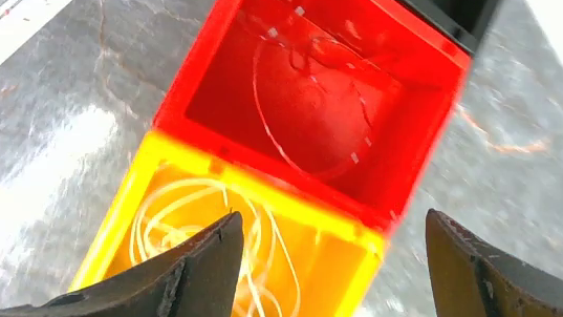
> Advance the TCP 4 centimetres along its approach direction: would it remain short of the yellow bin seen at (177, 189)? Yes or no?
yes
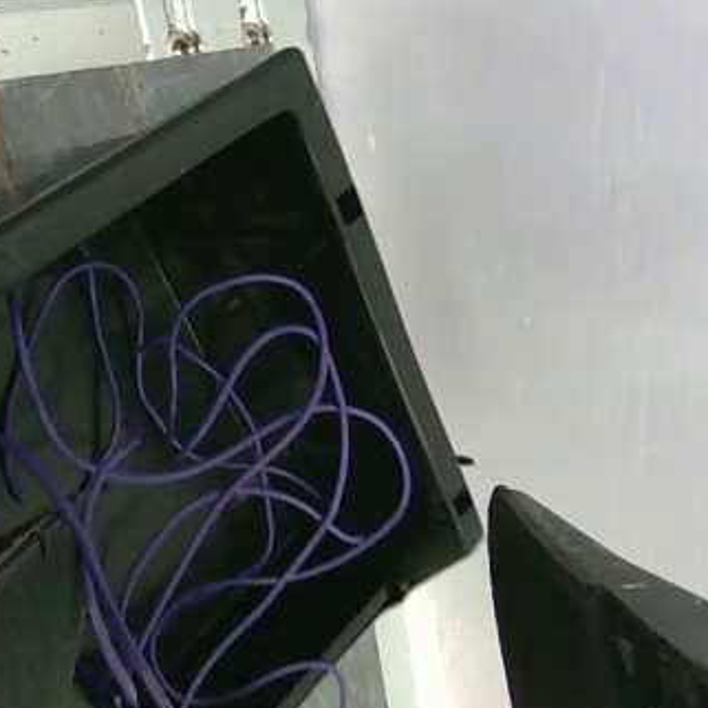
> Advance the TCP 6 centimetres along its approach direction: would it remain short of the black bin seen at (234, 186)? Yes or no?
yes
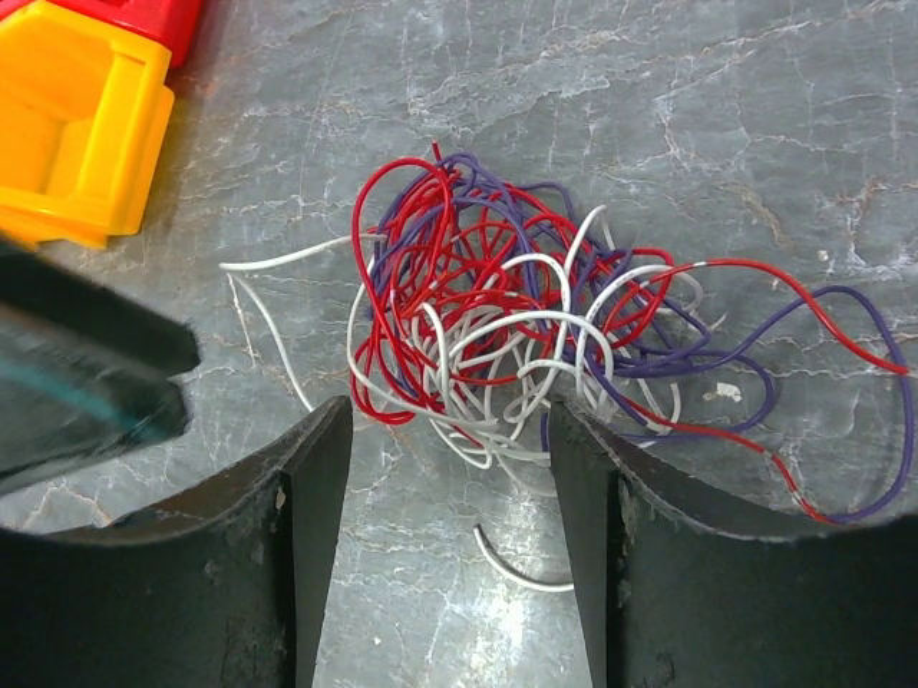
> Advance the TCP 20 centimetres along its approach direction: would it remain short of the yellow bin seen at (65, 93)? Yes or no?
yes
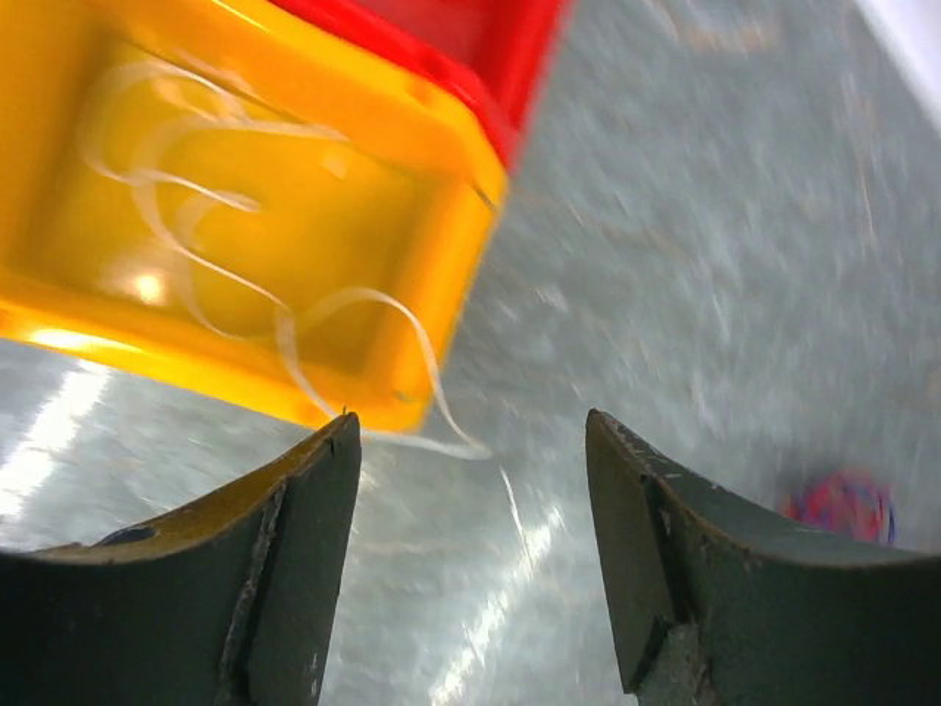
> Advance the TCP 31 centimetres along its approach direction: would it remain short of the yellow bin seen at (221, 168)? Yes or no?
no
